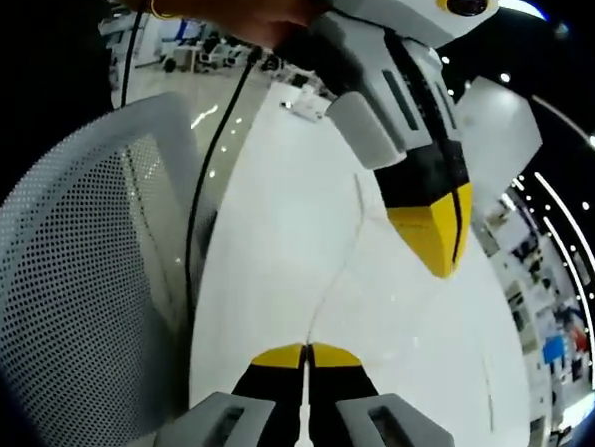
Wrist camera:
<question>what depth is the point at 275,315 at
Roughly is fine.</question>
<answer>21 centimetres.</answer>
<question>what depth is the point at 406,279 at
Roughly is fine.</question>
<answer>34 centimetres.</answer>
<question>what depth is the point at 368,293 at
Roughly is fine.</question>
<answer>28 centimetres.</answer>
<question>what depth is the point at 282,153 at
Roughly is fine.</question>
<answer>45 centimetres.</answer>
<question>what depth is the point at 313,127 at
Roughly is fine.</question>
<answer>70 centimetres.</answer>
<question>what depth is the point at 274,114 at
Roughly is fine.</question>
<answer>64 centimetres.</answer>
